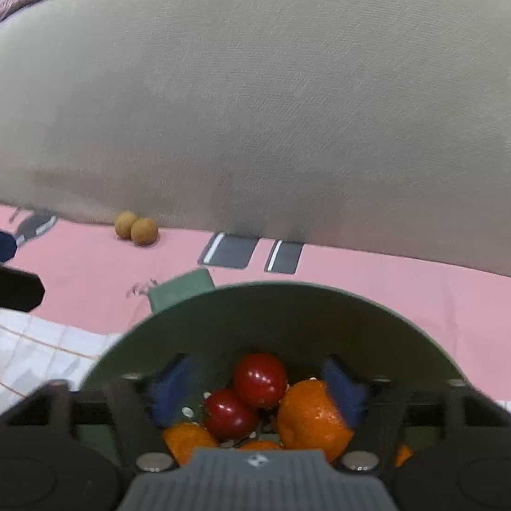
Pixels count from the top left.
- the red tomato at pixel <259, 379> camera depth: 176 mm.
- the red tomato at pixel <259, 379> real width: 28 mm.
